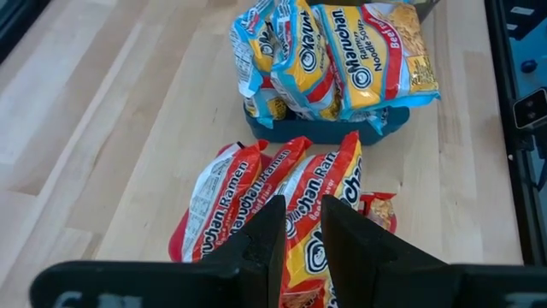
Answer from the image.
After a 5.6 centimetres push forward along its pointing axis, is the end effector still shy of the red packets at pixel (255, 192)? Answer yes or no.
yes
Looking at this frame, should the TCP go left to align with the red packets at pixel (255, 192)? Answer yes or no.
yes
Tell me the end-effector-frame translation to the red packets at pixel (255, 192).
left by 2.6 centimetres, down by 4.6 centimetres, forward by 10.0 centimetres
